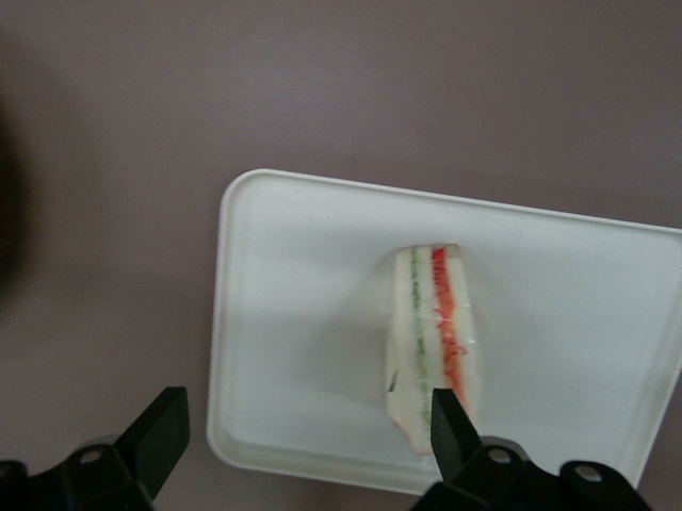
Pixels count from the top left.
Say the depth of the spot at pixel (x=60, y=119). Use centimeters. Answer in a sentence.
The camera sees the spot at pixel (x=60, y=119) at a depth of 32.0cm.
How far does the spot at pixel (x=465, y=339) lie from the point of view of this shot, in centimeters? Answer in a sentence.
The distance from the camera to the spot at pixel (x=465, y=339) is 28.2cm.
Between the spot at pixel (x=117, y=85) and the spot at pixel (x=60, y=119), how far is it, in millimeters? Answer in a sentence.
A straight line from the spot at pixel (x=60, y=119) to the spot at pixel (x=117, y=85) would be 55mm long.
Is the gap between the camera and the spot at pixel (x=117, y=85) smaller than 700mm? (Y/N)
Y.
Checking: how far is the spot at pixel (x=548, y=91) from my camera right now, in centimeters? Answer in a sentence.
In camera coordinates, the spot at pixel (x=548, y=91) has a depth of 29.7cm.
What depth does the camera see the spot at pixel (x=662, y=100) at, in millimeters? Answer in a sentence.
Along the camera's viewing axis, the spot at pixel (x=662, y=100) is 294mm out.
